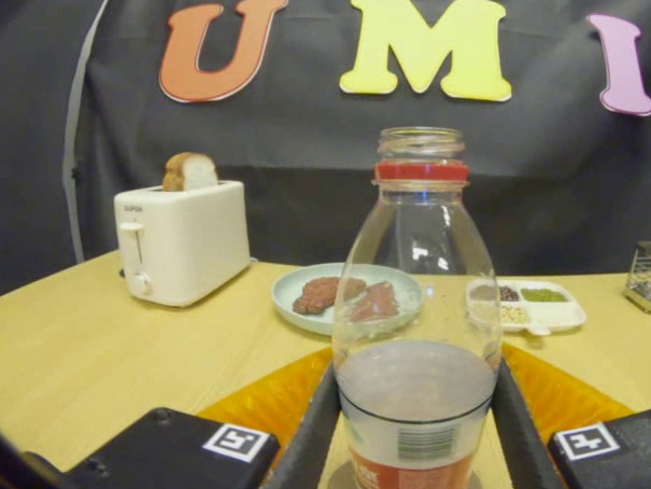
1. Can you tell if the spot at pixel (477, 364) is closer to the camera than the spot at pixel (231, 127)? (yes/no)
Yes.
2. how far is the spot at pixel (617, 410) from the spot at pixel (616, 28) in real life
95.9 cm.
3. At what distance from the camera does the spot at pixel (595, 283) appear?
46.6 cm.
4. I'd like the distance from the camera to the spot at pixel (300, 246).
69.9 cm.
5. how far is it the spot at pixel (231, 127) to the spot at pixel (525, 240)
66.2 cm.
6. For this image, determine the depth of the spot at pixel (617, 410).
6.7 cm.
7. Guess how far the spot at pixel (616, 28) is from the lens.
46.3 cm.
